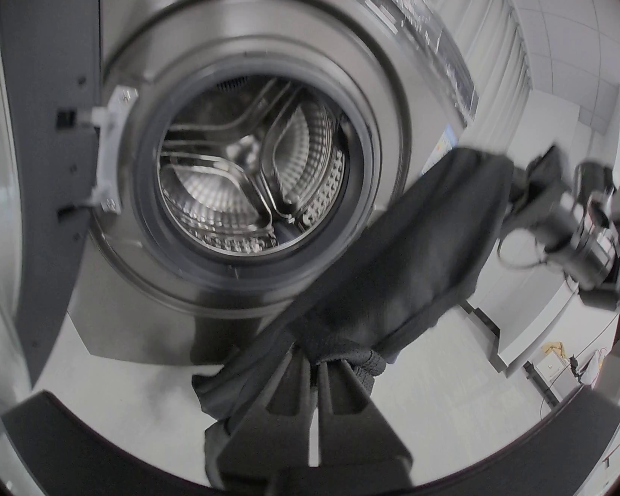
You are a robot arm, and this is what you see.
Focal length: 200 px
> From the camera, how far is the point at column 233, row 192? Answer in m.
0.496 m
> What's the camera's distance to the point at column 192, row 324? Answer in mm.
309 mm
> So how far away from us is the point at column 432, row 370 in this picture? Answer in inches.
31.3 in
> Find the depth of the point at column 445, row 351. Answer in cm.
99.3 cm
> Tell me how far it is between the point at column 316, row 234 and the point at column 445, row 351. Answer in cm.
123.3 cm
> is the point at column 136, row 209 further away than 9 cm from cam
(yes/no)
Yes
